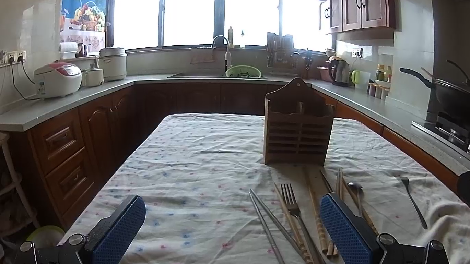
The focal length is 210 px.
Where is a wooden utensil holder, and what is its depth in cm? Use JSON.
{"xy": [297, 115], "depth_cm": 41.6}
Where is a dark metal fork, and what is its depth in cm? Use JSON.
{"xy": [288, 194], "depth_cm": 35.0}
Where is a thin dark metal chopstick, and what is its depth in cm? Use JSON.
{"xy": [265, 226], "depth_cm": 27.8}
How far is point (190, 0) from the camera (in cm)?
200.7
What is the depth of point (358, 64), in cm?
165.5
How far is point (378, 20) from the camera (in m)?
0.931
